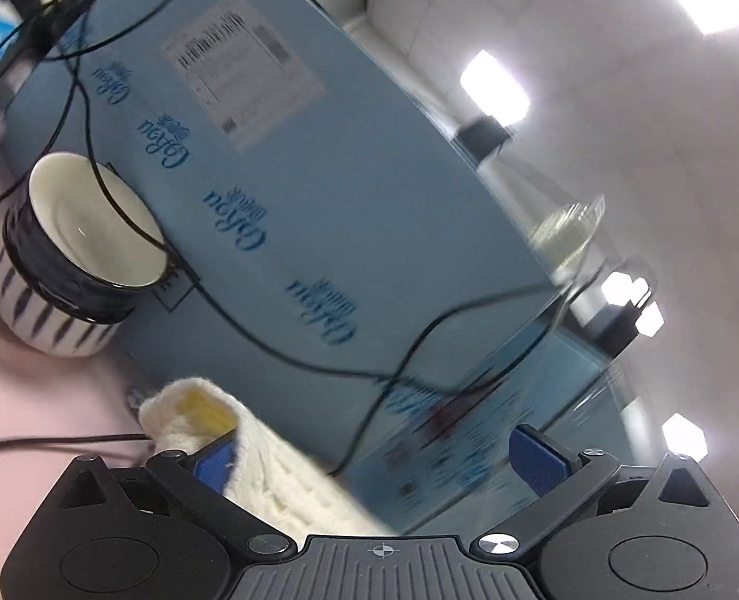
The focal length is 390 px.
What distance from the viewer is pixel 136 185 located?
0.799 ft

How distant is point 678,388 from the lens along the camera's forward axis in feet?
10.205

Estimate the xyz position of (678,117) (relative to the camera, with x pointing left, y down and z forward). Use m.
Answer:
(-1.596, -1.017, 1.412)

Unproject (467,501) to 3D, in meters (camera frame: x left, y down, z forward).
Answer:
(-0.082, 0.169, 0.292)

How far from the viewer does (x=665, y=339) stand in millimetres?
2919

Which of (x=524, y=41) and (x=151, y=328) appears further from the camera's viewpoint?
(x=524, y=41)

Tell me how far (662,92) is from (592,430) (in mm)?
2108

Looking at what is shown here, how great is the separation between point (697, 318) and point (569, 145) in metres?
1.700

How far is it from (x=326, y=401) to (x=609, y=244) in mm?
3456

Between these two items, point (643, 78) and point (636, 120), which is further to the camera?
point (636, 120)

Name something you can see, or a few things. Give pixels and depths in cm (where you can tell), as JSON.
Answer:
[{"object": "striped bowl", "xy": [69, 257], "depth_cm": 15.3}, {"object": "sweater", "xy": [258, 472]}]

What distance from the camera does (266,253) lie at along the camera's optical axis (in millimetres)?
259

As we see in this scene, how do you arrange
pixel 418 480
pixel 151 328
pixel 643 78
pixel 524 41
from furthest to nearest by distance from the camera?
pixel 524 41 > pixel 643 78 > pixel 418 480 > pixel 151 328

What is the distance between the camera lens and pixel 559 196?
3198 mm

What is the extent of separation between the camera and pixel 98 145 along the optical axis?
0.232 m

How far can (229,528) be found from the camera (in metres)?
0.063

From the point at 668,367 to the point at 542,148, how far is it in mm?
2523

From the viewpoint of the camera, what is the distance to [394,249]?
10.29 inches
